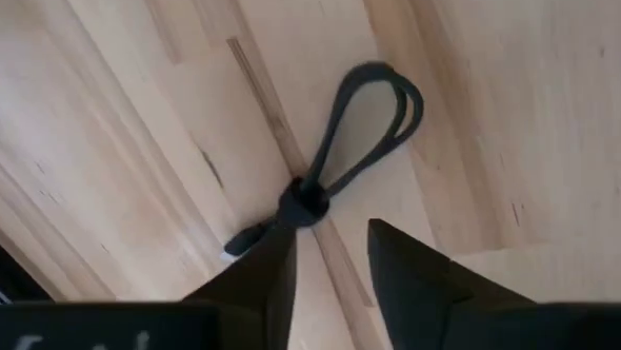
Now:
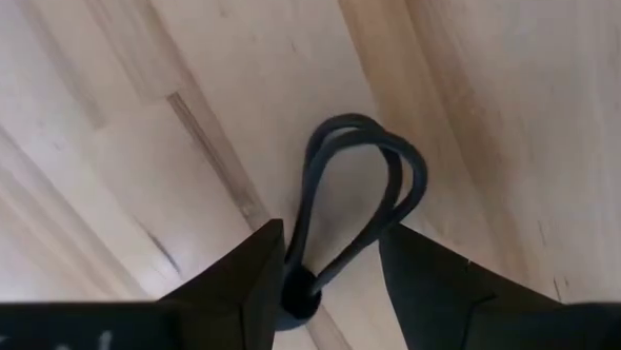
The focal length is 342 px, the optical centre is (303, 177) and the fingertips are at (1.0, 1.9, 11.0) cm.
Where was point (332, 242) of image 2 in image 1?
[341, 167]
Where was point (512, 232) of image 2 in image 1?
[479, 161]
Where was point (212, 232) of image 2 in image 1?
[249, 153]
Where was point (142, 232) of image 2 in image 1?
[195, 147]
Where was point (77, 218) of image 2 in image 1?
[149, 136]
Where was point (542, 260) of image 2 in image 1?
[503, 186]
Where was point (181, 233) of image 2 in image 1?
[227, 151]
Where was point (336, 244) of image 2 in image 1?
[342, 163]
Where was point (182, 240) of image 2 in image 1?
[227, 158]
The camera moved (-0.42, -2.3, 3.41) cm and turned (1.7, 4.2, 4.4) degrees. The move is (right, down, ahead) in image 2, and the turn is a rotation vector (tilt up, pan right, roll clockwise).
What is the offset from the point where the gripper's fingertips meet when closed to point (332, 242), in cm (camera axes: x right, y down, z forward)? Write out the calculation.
In image 1: (341, 167)
Lens distortion: small
Without the rotation = (341, 167) rotated by (-1.7, -4.2, -4.4) degrees = (315, 175)
Parallax in y = 175 - 242 = -67 px
Pixels from centre = 175 - 177 = -2 px
Depth = (focal length * move down - pixels from centre * move ahead) / parallax = (342 * (-2.3) - (-2) * 3.41) / (-67) = (-786.6 - (-6.82)) / (-67) = -779.78 / (-67) = 11.6 cm
Right of the camera = (x - centre x) * depth / focal length = (332 - 303) * 11.6 / 342 = 1.0 cm
Down from the camera = (y - centre y) * depth / focal length = (242 - 177) * 11.6 / 342 = 2.2 cm
Offset = (right, down, depth) - fingertips = (1.0, 2.2, 11.6) - (1.0, 1.9, 11.0) = (0.0, 0.3, 0.6) cm
Between the fingers? maybe
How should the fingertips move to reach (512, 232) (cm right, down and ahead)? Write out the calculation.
In image 1: (479, 161)
Lens distortion: small
Without the rotation = (479, 161) rotated by (-1.7, -4.2, -4.4) degrees = (447, 159)
Parallax in y = 159 - 232 = -73 px
Pixels from centre = 159 - 177 = -18 px
Depth = (focal length * move down - pixels from centre * move ahead) / parallax = (342 * (-2.3) - (-18) * 3.41) / (-73) = (-786.6 - (-61.38)) / (-73) = -725.22 / (-73) = 9.9 cm
Right of the camera = (x - centre x) * depth / focal length = (512 - 303) * 9.9 / 342 = 6.0 cm
Down from the camera = (y - centre y) * depth / focal length = (232 - 177) * 9.9 / 342 = 1.6 cm
Offset = (right, down, depth) - fingertips = (6.0, 1.6, 9.9) - (1.0, 1.9, 11.0) = (5.0, -0.3, -1.1) cm
Between the fingers? no
